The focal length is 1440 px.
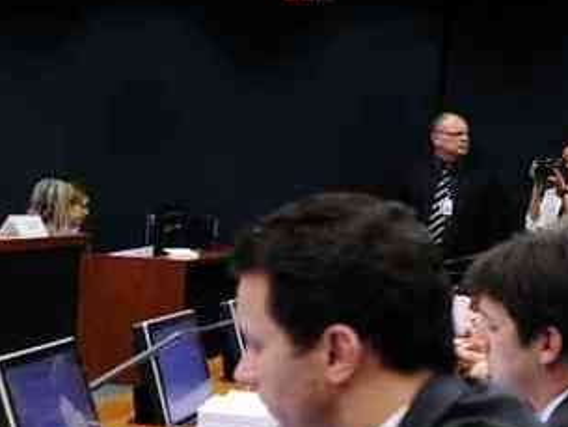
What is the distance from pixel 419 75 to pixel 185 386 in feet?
23.1

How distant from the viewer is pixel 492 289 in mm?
2158

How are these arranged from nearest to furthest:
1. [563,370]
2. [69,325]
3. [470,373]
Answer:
[563,370] → [470,373] → [69,325]

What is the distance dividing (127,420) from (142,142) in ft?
24.1

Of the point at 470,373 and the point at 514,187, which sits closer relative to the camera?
the point at 470,373

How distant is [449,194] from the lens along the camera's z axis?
329 inches

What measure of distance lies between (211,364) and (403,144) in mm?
6034

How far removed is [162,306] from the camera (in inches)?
285

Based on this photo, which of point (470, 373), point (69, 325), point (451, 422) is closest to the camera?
point (451, 422)

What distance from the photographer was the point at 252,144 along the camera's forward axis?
10.3 metres

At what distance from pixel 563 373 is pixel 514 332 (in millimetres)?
89

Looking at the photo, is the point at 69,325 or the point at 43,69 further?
the point at 43,69

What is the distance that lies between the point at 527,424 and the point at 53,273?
5.43 m

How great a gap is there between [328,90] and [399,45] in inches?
22.4

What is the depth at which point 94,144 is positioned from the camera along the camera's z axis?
34.2 feet

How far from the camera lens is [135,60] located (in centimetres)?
1041

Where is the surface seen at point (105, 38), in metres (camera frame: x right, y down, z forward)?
(-1.30, -1.28, 10.45)

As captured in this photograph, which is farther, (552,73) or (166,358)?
(552,73)

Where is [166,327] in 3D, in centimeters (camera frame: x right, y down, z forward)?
(-27, 26, 334)

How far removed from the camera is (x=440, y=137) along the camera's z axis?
8.33 metres

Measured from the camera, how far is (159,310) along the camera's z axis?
7.25m

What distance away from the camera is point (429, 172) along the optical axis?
8.38m

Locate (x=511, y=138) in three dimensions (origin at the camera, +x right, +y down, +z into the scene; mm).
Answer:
(1532, -503, 10088)
